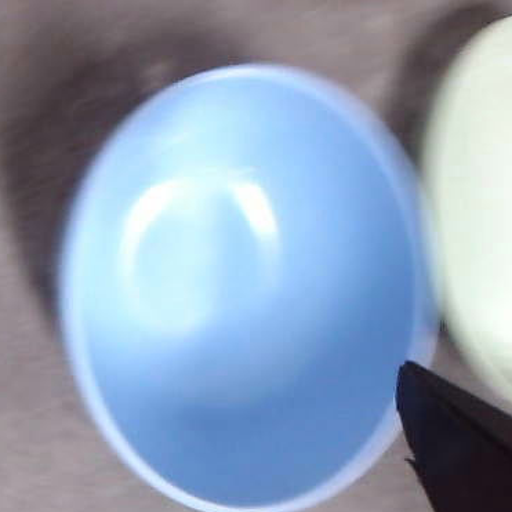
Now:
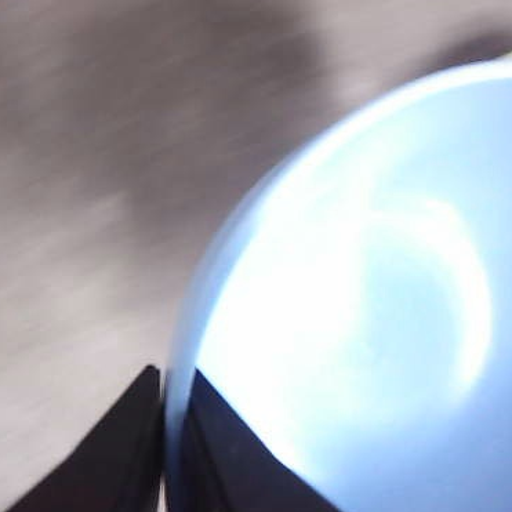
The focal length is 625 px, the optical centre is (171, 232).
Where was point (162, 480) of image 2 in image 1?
on the gripper
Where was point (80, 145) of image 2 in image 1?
[144, 3]
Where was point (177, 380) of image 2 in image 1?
moved
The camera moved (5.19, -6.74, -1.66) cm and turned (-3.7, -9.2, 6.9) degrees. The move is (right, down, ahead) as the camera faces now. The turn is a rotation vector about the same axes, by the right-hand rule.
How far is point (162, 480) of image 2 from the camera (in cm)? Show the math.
Same point in image 1: it moves with the camera, so can't triangulate
Estimated depth ~ 10.6 cm
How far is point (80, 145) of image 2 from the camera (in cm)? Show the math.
Same point in image 1: (144, 3)
Lens distortion: small
With the camera's turn undone = (144, 3) rotated by (3.7, 9.2, -6.9) degrees = (214, -46)
Shift in y = -46 - 145 = -191 px
Pixels from centre = -46 - 232 = -278 px
Depth = (focal length * move down - pixels from centre * move ahead) / shift = (625 * (-6.74) - (-278) * (-1.66)) / (-191) = (-4212.5 - 461.48) / (-191) = -4673.98 / (-191) = 24.5 cm
